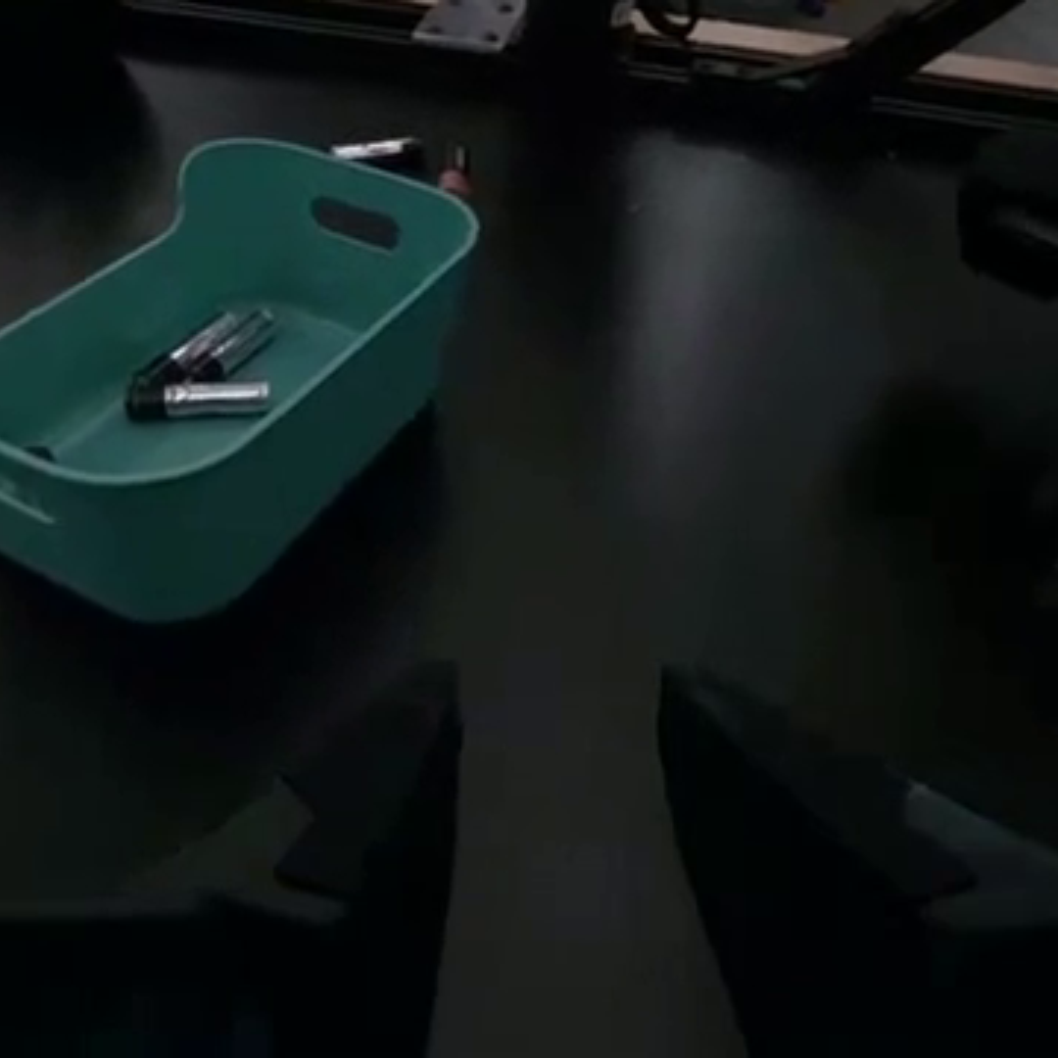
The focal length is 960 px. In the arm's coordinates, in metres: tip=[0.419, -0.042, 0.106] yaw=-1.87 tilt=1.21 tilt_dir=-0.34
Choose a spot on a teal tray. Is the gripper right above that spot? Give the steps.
Teal tray: pixel (163, 512)
Where the gripper would land: (467, 1048)
Error right in the image: about -0.069 m
Error up in the image: about 0.082 m
Image right, in the arm's axes = (cos(yaw), sin(yaw)) = (cos(-1.87), sin(-1.87)) = (-0.295, -0.956)
Image up, in the arm's axes = (-sin(yaw), cos(yaw)) = (0.956, -0.295)
Move = error right * image right + error up * image up = -0.069 * (-0.295, -0.956) + 0.082 * (0.956, -0.295) = (0.099, 0.042) m
Target = tip + move = (0.419, -0.042) + (0.099, 0.042) = (0.518, 0.000) m
Length of the move = sqrt(0.099^2 + 0.042^2) = 0.108 m
Lined up (within 0.02 m)? 0.108 >= 0.02, so no
